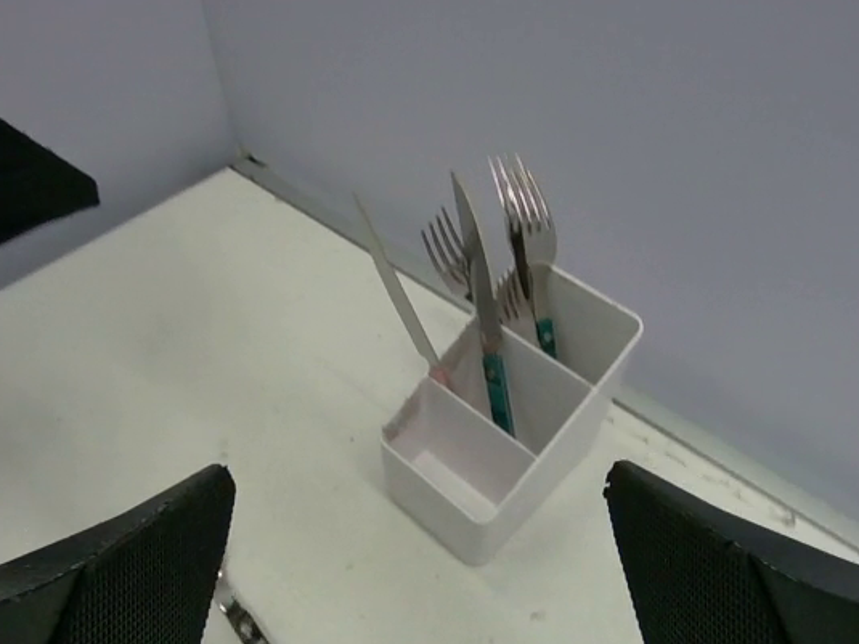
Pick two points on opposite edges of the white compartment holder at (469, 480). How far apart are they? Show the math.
Real size ≈ 19.7 cm
Opposite edges: (417, 522), (604, 295)
Size in the image = √((604 − 417)² + (522 − 295)²) = 294 px
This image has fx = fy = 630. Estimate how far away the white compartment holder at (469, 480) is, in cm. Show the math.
Distance from the camera = focal length × real size / size in the image = 630 × 19.7 / 294 = 42.2 cm
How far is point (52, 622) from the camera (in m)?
0.077
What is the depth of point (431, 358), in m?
0.412
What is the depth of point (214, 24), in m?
0.653
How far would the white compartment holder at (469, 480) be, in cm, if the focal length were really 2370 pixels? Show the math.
Distance from the camera = focal length × real size / size in the image = 2370 × 19.7 / 294 = 158.8 cm
